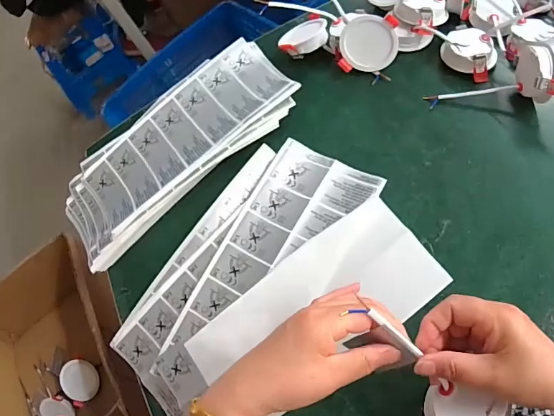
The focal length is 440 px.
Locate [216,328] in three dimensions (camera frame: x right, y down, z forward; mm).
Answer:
(-63, 121, 436)

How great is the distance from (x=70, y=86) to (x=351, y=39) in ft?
6.330

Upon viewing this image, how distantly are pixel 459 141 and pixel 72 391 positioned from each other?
0.702m

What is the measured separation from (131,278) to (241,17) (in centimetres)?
112.2

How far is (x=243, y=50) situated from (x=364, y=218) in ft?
1.008

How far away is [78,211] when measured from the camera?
586 millimetres

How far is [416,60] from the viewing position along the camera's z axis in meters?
0.535

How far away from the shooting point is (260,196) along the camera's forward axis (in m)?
0.494

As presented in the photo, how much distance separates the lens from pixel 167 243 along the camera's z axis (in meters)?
0.502

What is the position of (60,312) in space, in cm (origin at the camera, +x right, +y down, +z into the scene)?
(-42.1, 18.9, 75.6)

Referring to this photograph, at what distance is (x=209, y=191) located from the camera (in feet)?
1.683

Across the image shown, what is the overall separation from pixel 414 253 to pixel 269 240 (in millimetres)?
155

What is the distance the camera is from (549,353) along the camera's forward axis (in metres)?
0.250

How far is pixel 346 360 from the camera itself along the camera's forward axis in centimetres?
28.9

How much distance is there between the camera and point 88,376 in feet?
2.216

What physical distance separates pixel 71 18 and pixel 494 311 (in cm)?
190.5

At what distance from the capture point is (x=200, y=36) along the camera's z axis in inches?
55.27

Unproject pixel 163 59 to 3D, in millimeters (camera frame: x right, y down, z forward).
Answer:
(-408, -513, 1447)
